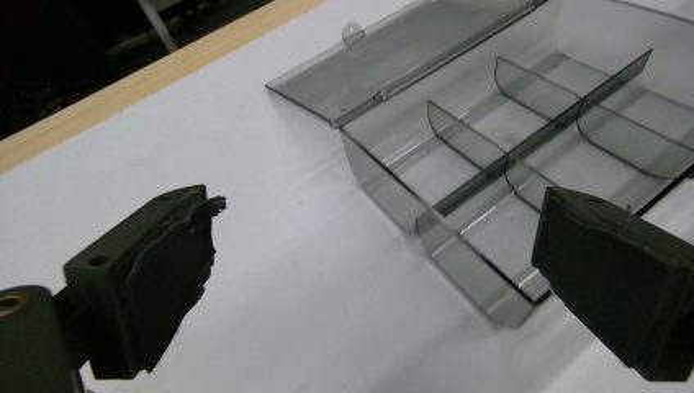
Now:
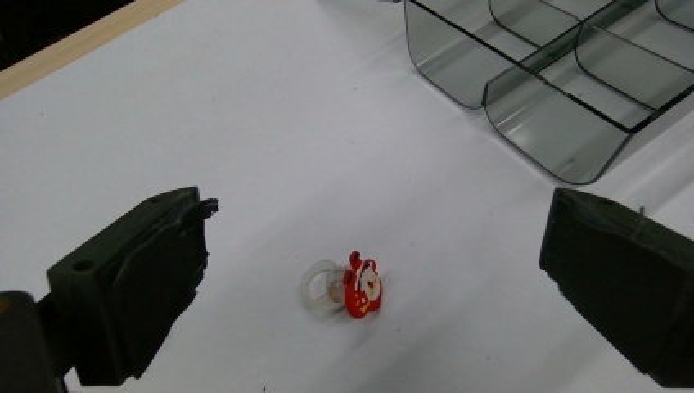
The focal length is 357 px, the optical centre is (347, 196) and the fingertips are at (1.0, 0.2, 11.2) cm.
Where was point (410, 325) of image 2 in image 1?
out of view
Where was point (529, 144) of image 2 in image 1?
[460, 278]
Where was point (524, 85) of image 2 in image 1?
[444, 226]
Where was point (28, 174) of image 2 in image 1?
out of view
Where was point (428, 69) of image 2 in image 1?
[369, 187]
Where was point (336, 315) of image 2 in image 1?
out of view
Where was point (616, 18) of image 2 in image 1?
[537, 145]
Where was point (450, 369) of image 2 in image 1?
out of view
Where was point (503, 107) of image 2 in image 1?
[432, 239]
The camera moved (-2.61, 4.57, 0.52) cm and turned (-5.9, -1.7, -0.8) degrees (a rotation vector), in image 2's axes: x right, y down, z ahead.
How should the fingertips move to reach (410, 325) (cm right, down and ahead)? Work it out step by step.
Same point in image 1: out of view, so can't triangulate
Depth by eye ≈ 14.3 cm
Right of the camera = (x − centre x) × depth / focal length = (410 − 347) × 14.3 / 357 = 2.5 cm
Down from the camera = (y − centre y) × depth / focal length = (325 − 196) × 14.3 / 357 = 5.2 cm
Offset = (right, down, depth) − fingertips = (2.5, 5.2, 14.3) − (1.0, 0.2, 11.2) = (1.5, 5.0, 3.1) cm
Would closing now pinch that exact spot? no
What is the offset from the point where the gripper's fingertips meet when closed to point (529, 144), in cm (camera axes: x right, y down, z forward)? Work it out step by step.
Same point in image 1: (460, 278)
Lens distortion: small
With the camera's turn undone = (460, 278) rotated by (5.9, 1.7, 0.8) degrees = (469, 242)
Shift in y = 242 − 144 = 98 px
Pixels from centre = 242 − 196 = 46 px
Depth = (focal length × move down − pixels from centre × move ahead) / shift = (357 × 4.57 − 46 × 0.52) / 98 = (1631.49 − 23.92) / 98 = 1607.57 / 98 = 16.4 cm
Right of the camera = (x − centre x) × depth / focal length = (529 − 347) × 16.4 / 357 = 8.4 cm
Down from the camera = (y − centre y) × depth / focal length = (144 − 196) × 16.4 / 357 = -2.4 cm
Offset = (right, down, depth) − fingertips = (8.4, -2.4, 16.4) − (1.0, 0.2, 11.2) = (7.4, -2.6, 5.2) cm
Would closing now pinch that exact spot? no
